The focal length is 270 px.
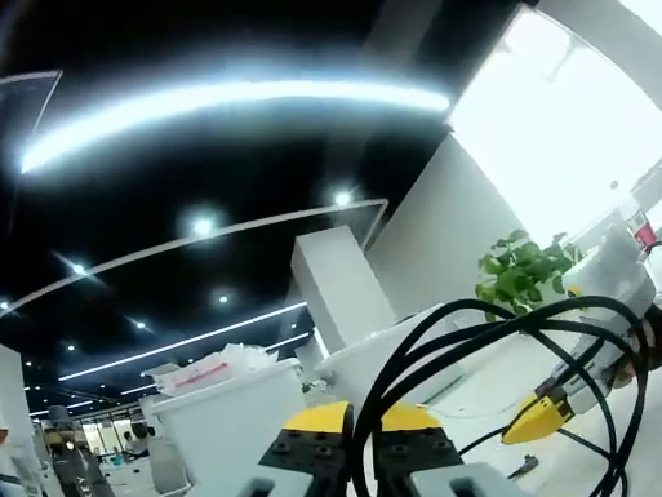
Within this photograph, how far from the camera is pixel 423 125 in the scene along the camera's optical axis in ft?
9.150

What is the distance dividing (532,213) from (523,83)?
1.318 m

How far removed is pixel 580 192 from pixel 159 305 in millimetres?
5332

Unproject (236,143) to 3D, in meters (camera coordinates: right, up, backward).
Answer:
(-0.869, 0.949, -2.244)

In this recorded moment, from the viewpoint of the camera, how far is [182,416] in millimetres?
500

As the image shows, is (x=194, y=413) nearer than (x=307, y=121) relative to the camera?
Yes

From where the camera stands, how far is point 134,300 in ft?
10.460

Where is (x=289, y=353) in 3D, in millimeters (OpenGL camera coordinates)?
(-865, -2068, -5140)

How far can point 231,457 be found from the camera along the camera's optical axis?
19.25 inches

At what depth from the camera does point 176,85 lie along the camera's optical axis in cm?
152.1

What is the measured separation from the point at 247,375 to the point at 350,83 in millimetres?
1923

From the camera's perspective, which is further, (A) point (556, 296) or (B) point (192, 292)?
(B) point (192, 292)

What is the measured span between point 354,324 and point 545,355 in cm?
259.9

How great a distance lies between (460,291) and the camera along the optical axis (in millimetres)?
3031

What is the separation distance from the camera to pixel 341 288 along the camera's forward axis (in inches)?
124.01

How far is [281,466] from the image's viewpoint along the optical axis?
60mm

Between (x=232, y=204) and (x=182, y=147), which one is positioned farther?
(x=232, y=204)

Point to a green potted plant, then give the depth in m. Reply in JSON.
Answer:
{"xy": [524, 271], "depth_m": 0.700}
